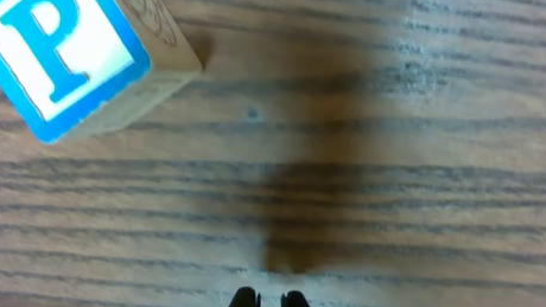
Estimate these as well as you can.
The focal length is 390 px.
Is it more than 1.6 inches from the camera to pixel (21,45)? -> yes
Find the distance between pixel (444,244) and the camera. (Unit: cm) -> 9.9
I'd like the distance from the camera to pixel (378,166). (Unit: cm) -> 9.8
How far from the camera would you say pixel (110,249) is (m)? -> 0.113
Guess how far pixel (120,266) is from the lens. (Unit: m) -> 0.114
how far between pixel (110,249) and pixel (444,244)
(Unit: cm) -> 9.4
